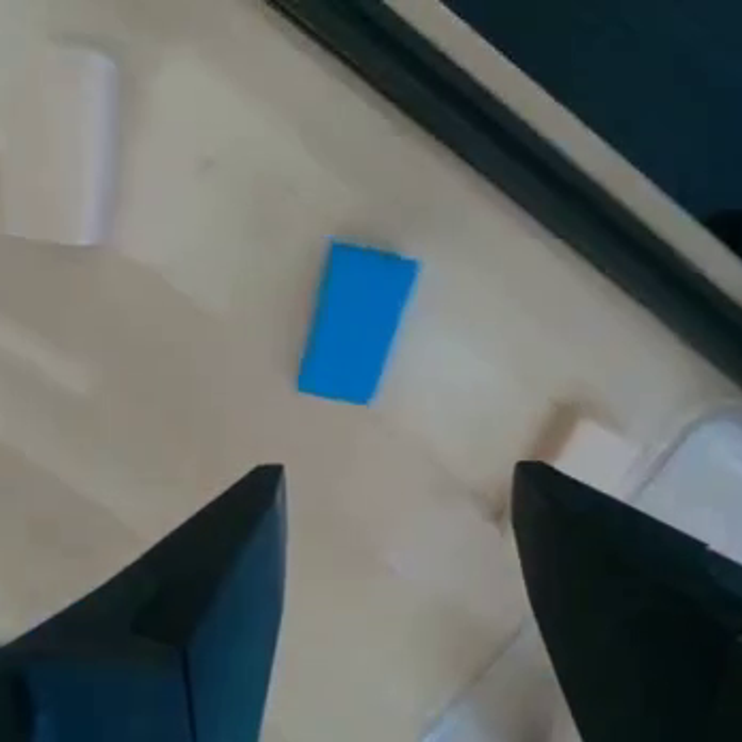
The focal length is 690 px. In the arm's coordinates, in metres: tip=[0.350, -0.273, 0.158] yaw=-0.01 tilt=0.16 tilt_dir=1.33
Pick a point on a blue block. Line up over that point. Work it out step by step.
Blue block: at (355, 320)
Spot straight below the gripper: (342, 346)
Offset right in the picture ≈ 0.005 m
Offset up in the picture ≈ 0.011 m
Picture right, in the arm's axes = (cos(yaw), sin(yaw)) = (cos(-0.01), sin(-0.01)) = (1.000, -0.010)
Picture up, in the arm's axes = (-sin(yaw), cos(yaw)) = (0.010, 1.000)
Move = offset right × picture right + offset up × picture up = 0.005 × (1.000, -0.010) + 0.011 × (0.010, 1.000) = (0.005, 0.011) m
Target = tip + move = (0.350, -0.273) + (0.005, 0.011) = (0.355, -0.262) m
Distance to move = √(0.005² + 0.011²) = 0.012 m
Lined up before moving (within 0.02 m)? 0.012 < 0.02, so yes
